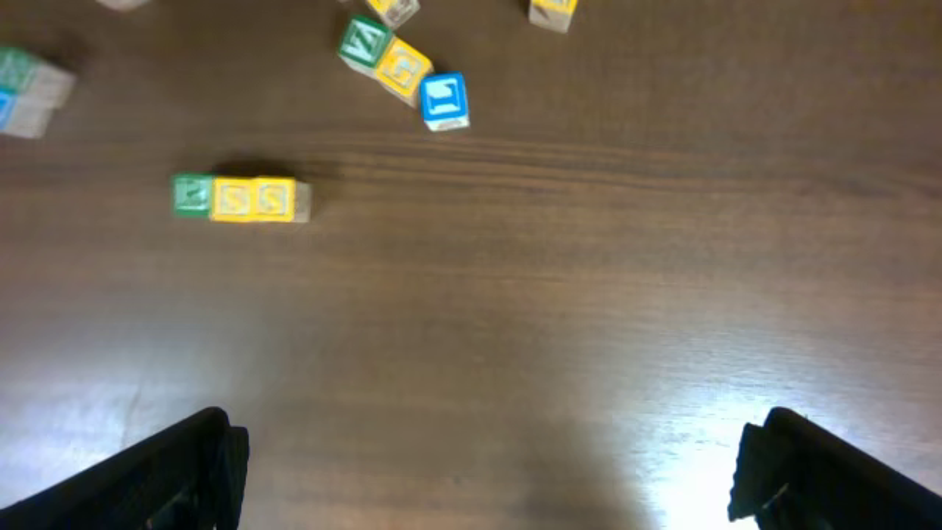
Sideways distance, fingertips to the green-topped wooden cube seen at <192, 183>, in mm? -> left 203
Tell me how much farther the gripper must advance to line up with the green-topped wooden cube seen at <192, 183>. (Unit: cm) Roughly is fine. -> 27
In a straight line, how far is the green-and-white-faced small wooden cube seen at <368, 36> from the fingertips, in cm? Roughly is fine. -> 32
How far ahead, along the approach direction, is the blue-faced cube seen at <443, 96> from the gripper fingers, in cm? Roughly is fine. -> 28
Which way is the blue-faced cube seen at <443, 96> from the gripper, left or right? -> left
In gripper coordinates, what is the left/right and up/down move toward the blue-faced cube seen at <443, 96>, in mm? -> left 18, up 39
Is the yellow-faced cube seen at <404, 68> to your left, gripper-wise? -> yes
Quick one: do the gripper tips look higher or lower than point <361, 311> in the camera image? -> lower
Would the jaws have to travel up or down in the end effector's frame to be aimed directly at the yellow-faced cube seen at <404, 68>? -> up
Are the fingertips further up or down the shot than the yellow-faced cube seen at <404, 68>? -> down
